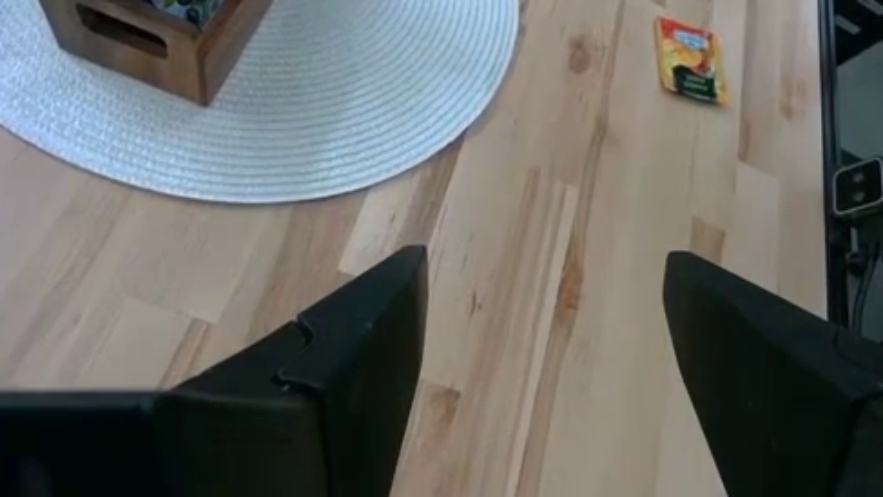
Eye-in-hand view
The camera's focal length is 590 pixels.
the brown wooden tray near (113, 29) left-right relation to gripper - left
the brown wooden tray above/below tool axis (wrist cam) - up by 2.6 cm
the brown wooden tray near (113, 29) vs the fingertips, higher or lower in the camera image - higher
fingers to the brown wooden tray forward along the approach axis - 19.6 cm
